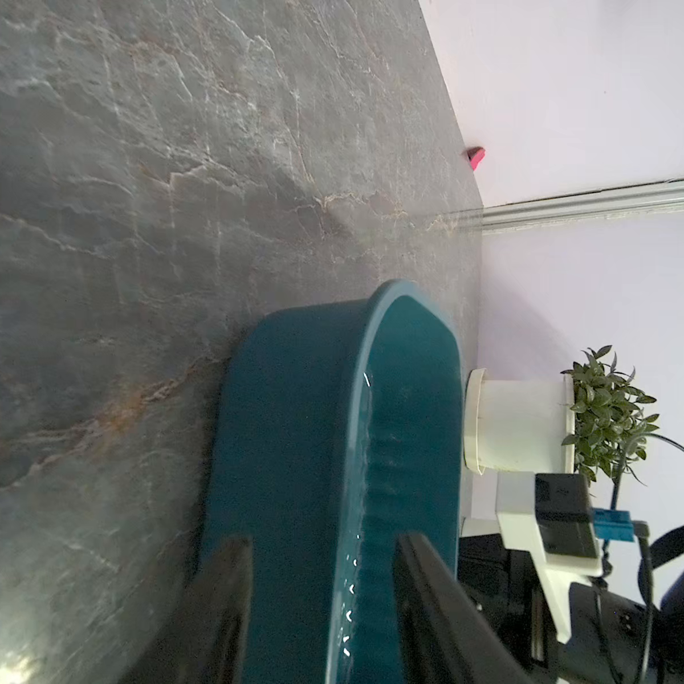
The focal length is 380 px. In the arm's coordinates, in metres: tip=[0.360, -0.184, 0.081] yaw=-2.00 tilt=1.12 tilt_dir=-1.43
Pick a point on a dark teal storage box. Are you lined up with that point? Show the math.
Dark teal storage box: pixel (336, 450)
Where the gripper would land if lowered vertically: (151, 506)
Offset right in the image ≈ 0.013 m
Offset up in the image ≈ 0.021 m
Image right, in the arm's axes = (cos(yaw), sin(yaw)) = (cos(-2.00), sin(-2.00)) = (-0.416, -0.909)
Image up, in the arm's axes = (-sin(yaw), cos(yaw)) = (0.909, -0.416)
Move = offset right × image right + offset up × image up = 0.013 × (-0.416, -0.909) + 0.021 × (0.909, -0.416) = (0.014, -0.021) m
New position = tip + move = (0.360, -0.184) + (0.014, -0.021) = (0.374, -0.205) m
Distance to move = √(0.014² + (-0.021)²) = 0.025 m
Lined up (within 0.02 m)? 0.025 ≥ 0.02, so no
